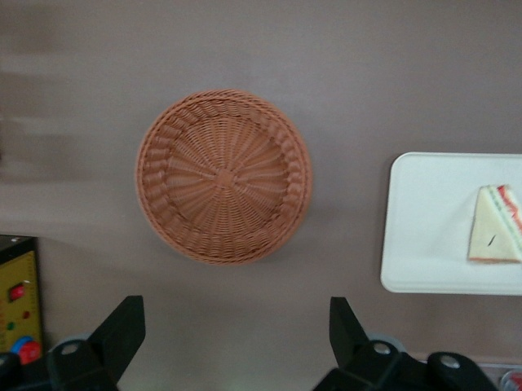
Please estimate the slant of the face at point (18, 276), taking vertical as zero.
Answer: roughly 1 deg
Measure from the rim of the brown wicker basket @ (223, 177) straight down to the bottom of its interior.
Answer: roughly 0.048 m
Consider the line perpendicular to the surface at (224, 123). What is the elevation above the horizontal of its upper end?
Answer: roughly 83 deg
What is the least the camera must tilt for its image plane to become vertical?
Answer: roughly 80 deg
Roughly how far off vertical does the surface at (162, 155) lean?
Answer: roughly 36 deg
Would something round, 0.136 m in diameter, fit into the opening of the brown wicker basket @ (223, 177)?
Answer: yes
